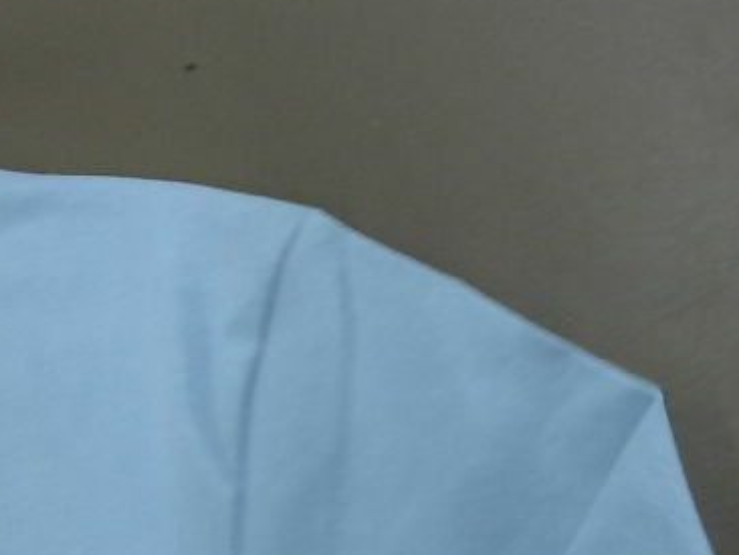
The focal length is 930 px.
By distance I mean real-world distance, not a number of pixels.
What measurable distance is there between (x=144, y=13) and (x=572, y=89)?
16.1 centimetres

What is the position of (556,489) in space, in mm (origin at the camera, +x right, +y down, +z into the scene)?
(43, 49, 213)

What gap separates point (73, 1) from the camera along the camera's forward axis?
354mm

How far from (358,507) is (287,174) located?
0.348 feet

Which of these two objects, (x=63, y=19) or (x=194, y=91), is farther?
(x=63, y=19)

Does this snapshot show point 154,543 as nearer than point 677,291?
No

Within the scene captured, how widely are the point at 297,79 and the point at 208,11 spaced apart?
0.051 meters

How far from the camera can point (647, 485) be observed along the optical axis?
20.1cm

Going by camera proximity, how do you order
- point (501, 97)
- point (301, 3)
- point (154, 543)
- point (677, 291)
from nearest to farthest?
1. point (677, 291)
2. point (154, 543)
3. point (501, 97)
4. point (301, 3)

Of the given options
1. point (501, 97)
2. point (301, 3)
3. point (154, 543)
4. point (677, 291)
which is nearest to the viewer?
point (677, 291)

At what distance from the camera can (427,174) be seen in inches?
10.54

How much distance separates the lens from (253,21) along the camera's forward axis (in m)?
0.318

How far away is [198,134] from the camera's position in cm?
30.5

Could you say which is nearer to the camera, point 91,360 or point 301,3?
point 91,360

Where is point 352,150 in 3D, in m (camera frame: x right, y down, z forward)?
(-0.005, -0.038, 0.281)

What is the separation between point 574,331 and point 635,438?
0.034 meters

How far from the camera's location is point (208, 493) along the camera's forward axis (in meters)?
0.249

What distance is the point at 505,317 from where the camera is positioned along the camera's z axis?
9.34 inches

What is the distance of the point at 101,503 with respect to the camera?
260mm

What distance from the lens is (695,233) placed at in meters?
0.232

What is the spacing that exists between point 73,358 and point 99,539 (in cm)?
5.7

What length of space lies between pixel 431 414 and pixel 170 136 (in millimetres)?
136

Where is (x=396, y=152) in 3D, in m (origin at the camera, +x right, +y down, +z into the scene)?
(0.008, -0.037, 0.275)
